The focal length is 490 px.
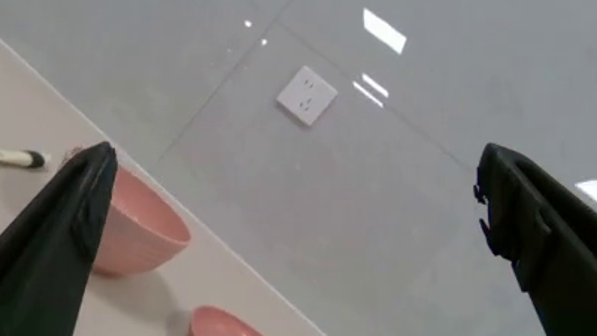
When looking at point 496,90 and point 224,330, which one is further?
point 496,90

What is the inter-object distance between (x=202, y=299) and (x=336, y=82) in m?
0.48

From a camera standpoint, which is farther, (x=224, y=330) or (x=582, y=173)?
(x=582, y=173)

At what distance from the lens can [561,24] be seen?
2.760 feet

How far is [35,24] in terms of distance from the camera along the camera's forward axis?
1007 mm

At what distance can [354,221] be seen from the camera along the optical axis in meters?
0.86

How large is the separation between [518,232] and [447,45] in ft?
2.68

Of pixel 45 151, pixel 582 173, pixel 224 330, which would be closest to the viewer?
pixel 224 330

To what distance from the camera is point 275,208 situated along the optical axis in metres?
0.89

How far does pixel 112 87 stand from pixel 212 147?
0.25 m

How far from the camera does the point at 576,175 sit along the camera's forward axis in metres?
0.82

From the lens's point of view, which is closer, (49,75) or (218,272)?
(218,272)

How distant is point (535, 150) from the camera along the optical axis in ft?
2.73

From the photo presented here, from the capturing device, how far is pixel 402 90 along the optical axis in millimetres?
872

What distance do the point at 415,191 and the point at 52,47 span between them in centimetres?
79.1

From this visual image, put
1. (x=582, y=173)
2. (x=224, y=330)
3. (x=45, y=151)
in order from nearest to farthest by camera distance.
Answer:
(x=224, y=330)
(x=45, y=151)
(x=582, y=173)

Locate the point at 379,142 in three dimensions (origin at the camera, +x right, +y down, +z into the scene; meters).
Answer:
(0.140, -0.044, 0.869)

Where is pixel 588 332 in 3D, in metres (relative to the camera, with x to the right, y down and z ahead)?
(0.049, 0.028, 0.085)

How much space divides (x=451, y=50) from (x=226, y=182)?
46.7 cm

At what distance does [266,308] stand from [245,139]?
31.7 centimetres

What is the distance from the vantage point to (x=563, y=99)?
0.83m

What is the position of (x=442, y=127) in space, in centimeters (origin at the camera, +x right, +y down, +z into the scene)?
(24.4, -6.9, 85.5)

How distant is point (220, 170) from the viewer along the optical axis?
0.91m
